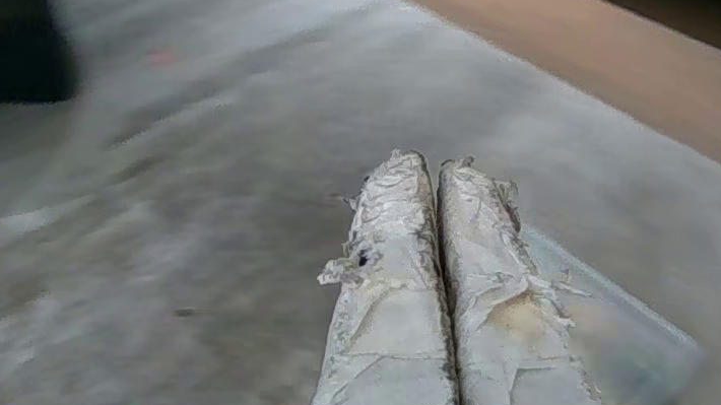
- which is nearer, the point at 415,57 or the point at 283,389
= point at 283,389
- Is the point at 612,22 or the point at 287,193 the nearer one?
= point at 287,193
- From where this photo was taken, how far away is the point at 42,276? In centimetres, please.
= 94.6
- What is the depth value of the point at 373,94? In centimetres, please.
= 118.5
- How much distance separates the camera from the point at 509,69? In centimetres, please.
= 120.9
